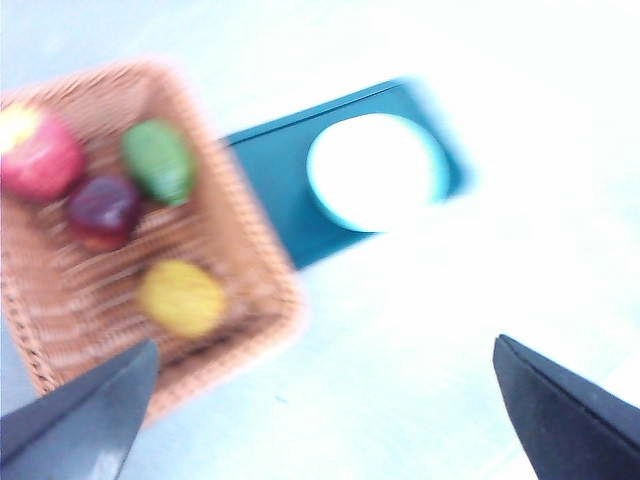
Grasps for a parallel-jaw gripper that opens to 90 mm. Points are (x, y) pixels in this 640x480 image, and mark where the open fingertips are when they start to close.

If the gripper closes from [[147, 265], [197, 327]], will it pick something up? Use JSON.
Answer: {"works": false, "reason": "finger_hits_object"}

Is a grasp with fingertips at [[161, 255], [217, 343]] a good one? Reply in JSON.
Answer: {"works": true}

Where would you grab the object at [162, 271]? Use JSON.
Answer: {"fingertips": [[158, 342], [206, 265]]}

